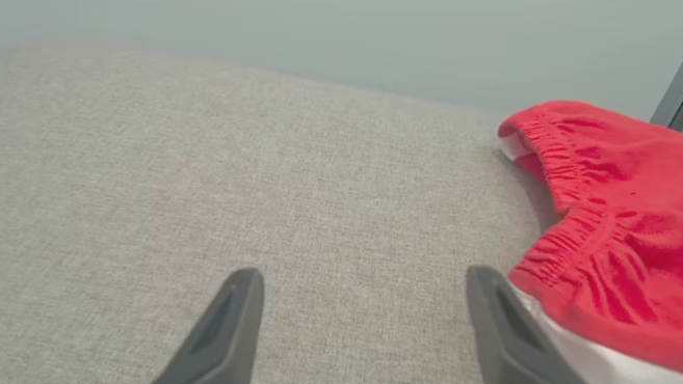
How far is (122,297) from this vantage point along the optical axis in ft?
0.605

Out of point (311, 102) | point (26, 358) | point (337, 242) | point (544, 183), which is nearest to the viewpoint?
point (26, 358)

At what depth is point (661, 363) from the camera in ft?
0.446

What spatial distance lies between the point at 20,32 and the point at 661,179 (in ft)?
2.268

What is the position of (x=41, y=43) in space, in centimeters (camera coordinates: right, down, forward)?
(-21.3, -10.6, 37.6)

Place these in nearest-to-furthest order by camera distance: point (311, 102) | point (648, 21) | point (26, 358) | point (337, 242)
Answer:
1. point (26, 358)
2. point (337, 242)
3. point (311, 102)
4. point (648, 21)

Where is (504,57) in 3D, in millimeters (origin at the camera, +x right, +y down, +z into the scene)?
(188, -155, 588)

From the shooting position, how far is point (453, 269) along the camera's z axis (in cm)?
20.9

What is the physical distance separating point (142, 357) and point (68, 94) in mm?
204

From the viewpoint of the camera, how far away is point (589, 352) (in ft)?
0.470

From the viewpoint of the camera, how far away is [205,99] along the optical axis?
0.320 m

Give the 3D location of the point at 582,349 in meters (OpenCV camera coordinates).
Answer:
(0.071, 0.047, 0.146)

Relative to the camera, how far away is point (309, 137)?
29.1 centimetres

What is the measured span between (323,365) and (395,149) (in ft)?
0.490

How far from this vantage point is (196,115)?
0.301 m

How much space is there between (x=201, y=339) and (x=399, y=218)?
15.9 centimetres

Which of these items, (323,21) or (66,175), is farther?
(323,21)

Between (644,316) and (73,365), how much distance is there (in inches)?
7.24

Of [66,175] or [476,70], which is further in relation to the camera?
[476,70]

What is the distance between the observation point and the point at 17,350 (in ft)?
0.540

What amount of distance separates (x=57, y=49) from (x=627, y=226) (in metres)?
0.373

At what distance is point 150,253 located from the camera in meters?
0.202

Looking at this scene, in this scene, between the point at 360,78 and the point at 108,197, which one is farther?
the point at 360,78
